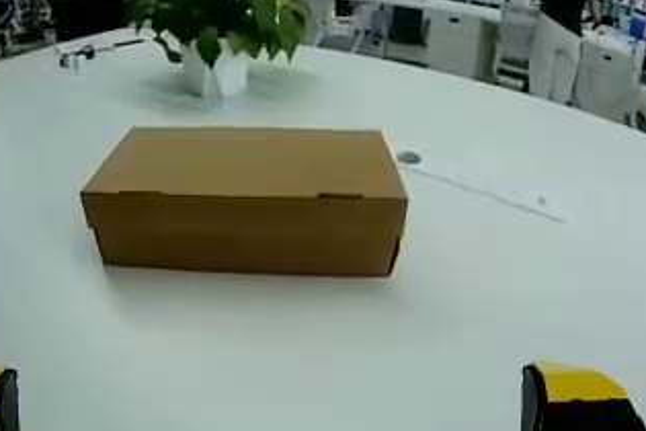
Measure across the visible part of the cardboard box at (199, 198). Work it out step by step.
Physical size ≈ 28.8 cm
Edge pixels: (82, 194), (404, 205)
Apparent size = sqrt((404 - 82)^2 + (205 - 194)^2) = 322 px
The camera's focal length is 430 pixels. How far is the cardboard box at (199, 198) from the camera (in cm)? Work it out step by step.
Distance from the camera = focal length * physical size / apparent size = 430 * 28.8 / 322 = 38.5 cm
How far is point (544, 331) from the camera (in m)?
0.32
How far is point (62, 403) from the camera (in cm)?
27.4
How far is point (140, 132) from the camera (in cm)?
49.0
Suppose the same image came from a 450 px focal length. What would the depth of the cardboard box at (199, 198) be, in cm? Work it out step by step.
Distance from the camera = focal length * physical size / apparent size = 450 * 28.8 / 322 = 40.2 cm
